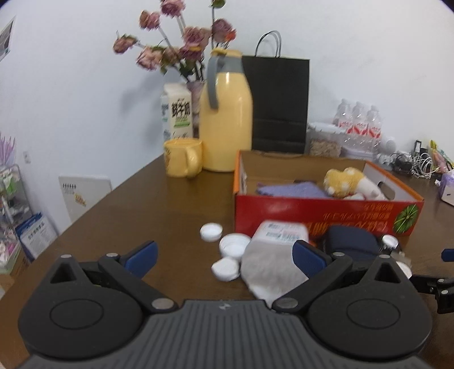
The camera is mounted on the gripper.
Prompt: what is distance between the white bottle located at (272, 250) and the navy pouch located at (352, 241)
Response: 9.5cm

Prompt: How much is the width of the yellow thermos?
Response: 13.5cm

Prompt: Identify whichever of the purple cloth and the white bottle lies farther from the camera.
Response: The purple cloth

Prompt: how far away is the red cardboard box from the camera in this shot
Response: 25.9cm

